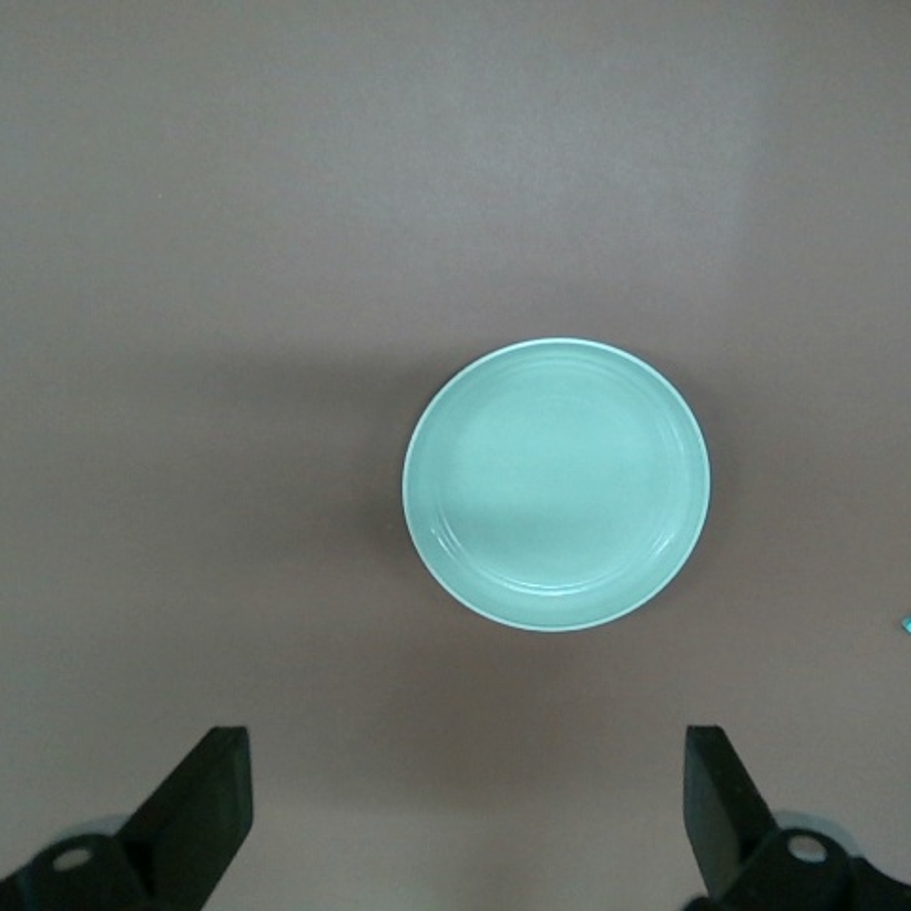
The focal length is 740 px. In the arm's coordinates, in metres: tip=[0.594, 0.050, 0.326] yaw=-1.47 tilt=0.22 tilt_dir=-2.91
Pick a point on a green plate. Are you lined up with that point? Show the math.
Green plate: at (558, 483)
Going straight down, the gripper lands at: (485, 410)
Error right in the image ≈ 0.047 m
Error up in the image ≈ -0.051 m
Image right, in the arm's axes = (cos(yaw), sin(yaw)) = (cos(-1.47), sin(-1.47)) = (0.101, -0.995)
Image up, in the arm's axes = (-sin(yaw), cos(yaw)) = (0.995, 0.101)
Move = error right × image right + error up × image up = 0.047 × (0.101, -0.995) + (-0.051) × (0.995, 0.101) = (-0.046, -0.052) m
Goal = tip + move = (0.594, 0.050) + (-0.046, -0.052) = (0.548, -0.002) m
Length of the move = √((-0.046)² + (-0.052)²) = 0.069 m
Lined up (within 0.02 m)? 0.069 ≥ 0.02, so no
